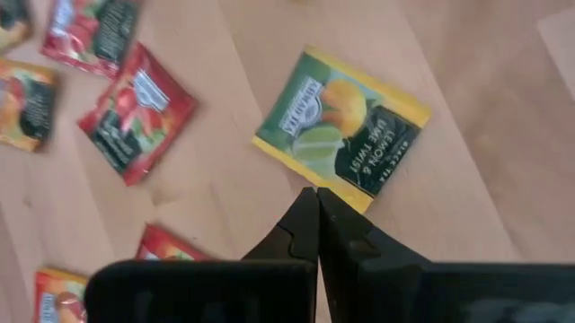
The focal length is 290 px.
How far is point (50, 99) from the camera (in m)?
0.22
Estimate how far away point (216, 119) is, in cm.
18.4
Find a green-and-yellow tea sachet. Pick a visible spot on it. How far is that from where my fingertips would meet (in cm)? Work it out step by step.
Where the fingertips would meet: pixel (314, 209), depth ≈ 10.9 cm
Green-and-yellow tea sachet: pixel (342, 126), depth ≈ 15.7 cm
Ahead = object depth − fingertip depth = 15.7 − 10.9 = 4.8 cm
Right of the fingertips ≈ 2.0 cm
Down from the fingertips ≈ -3.7 cm
Straight-line distance = √(ahead² + right² + down²) = √(4.8² + 2.0² + (-3.7)²) = 6.4 cm
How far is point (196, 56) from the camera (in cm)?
18.7
